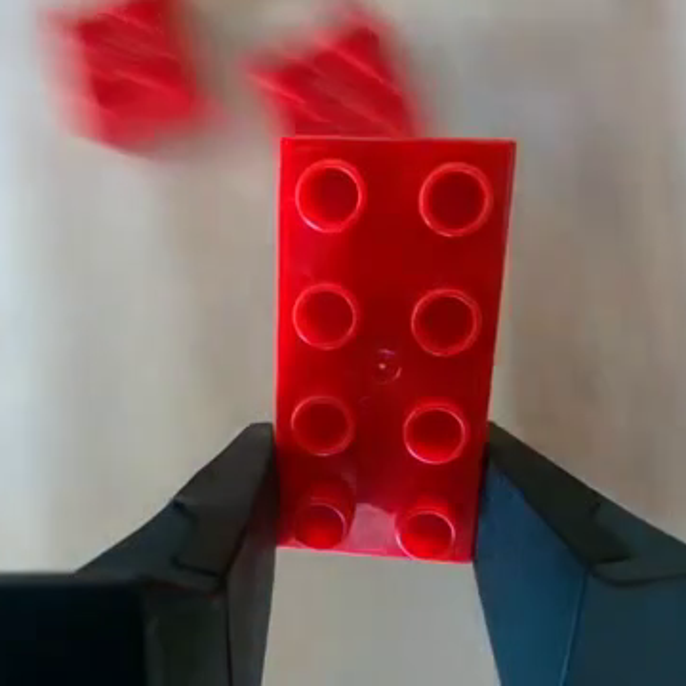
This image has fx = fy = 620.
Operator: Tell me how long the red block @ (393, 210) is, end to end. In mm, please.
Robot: 60 mm
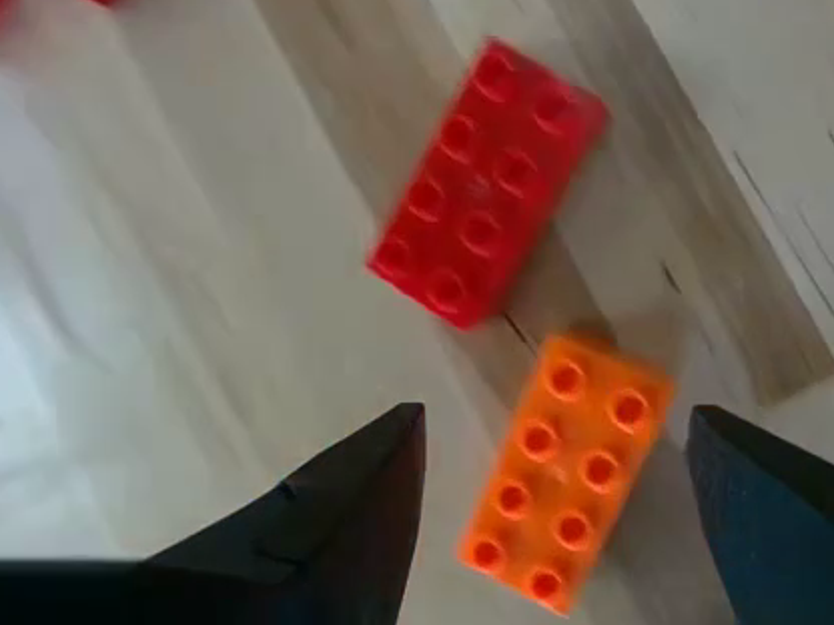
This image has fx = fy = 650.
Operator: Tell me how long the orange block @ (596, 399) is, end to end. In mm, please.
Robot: 63 mm
